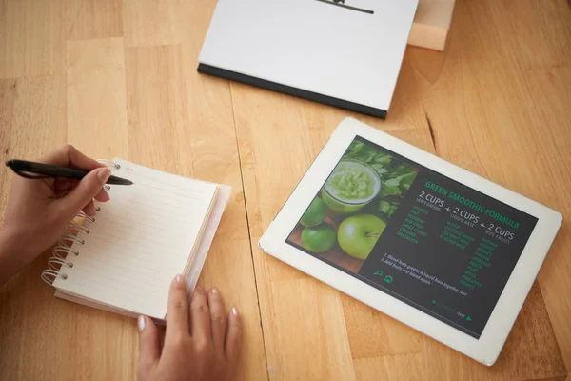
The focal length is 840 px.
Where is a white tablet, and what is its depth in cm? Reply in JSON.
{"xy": [414, 238], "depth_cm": 80.3}
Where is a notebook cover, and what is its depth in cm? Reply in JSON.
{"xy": [291, 90], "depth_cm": 87.8}
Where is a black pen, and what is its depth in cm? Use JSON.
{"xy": [54, 171], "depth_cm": 76.3}
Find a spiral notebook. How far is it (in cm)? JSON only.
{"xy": [137, 242], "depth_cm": 80.4}
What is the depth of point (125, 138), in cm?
86.9
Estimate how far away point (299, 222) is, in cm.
81.4
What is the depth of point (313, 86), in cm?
87.5
